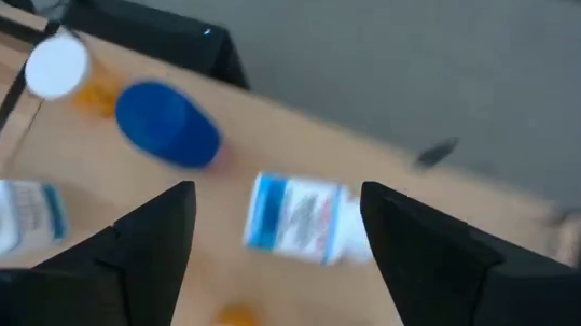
Question: which direction does the white cap at <56, 67> have to move sideways to be centered in the pic?
Answer: right

Question: As seen in this image, should the gripper go up or down to move toward the white cap at <56, 67>?
Answer: up

